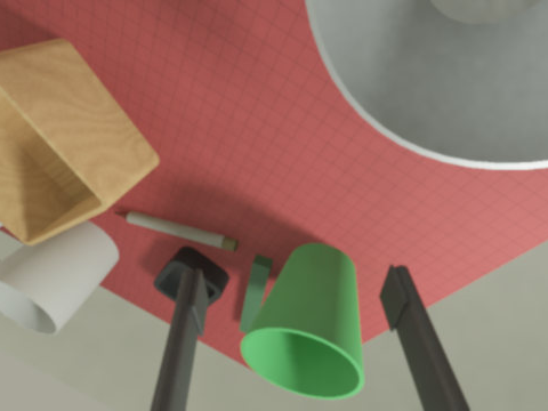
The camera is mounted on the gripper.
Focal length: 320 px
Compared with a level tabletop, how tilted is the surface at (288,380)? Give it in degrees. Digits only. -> 81
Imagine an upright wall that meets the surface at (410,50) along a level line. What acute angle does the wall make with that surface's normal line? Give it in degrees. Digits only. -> 57
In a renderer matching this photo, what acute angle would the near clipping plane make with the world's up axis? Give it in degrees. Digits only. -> 50
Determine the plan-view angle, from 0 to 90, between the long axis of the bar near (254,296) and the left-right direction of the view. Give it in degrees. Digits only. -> 80
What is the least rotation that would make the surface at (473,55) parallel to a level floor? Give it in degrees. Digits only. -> 54
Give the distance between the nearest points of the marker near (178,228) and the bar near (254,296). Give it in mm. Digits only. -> 19
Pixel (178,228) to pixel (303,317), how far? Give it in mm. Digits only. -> 160
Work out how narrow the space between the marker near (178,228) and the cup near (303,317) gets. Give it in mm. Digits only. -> 49
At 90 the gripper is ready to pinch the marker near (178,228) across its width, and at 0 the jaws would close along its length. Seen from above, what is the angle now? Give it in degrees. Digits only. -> 5
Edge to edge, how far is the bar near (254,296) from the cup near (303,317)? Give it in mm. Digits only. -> 14
